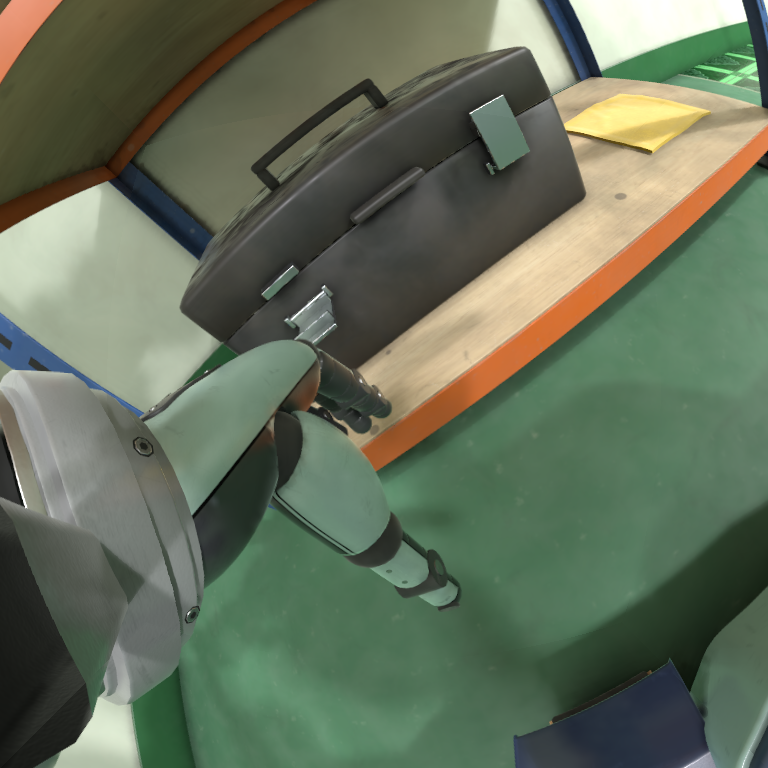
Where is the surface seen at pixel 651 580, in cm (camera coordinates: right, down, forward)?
(21.3, 15.6, 19.2)

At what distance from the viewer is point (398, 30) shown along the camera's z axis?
1.266ft

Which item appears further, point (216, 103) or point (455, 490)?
point (216, 103)

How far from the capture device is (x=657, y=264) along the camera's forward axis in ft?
1.05

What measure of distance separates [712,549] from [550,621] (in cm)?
14.9

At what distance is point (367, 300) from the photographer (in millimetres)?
318

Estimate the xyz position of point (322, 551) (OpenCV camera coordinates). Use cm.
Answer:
(-7.6, 20.6, 39.6)

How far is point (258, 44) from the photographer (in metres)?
0.35

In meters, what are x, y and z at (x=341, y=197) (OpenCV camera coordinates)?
(-0.033, -0.147, 0.249)

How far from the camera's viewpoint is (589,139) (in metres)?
0.36

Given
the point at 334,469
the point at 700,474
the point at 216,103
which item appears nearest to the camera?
the point at 334,469

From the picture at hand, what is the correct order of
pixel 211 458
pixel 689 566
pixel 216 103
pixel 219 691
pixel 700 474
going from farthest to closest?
pixel 216 103, pixel 219 691, pixel 700 474, pixel 689 566, pixel 211 458

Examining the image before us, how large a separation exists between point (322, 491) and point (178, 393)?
45mm

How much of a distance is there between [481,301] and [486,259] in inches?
1.82

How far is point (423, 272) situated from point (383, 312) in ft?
0.18

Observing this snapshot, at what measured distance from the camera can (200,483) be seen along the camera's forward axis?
5.7 cm

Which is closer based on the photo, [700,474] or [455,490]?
[700,474]

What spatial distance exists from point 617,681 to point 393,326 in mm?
384

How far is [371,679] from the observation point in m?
0.27

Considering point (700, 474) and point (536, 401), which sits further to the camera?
point (536, 401)

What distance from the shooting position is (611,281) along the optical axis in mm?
269

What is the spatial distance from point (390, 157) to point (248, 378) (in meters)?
0.23

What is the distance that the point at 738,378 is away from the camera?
0.21m
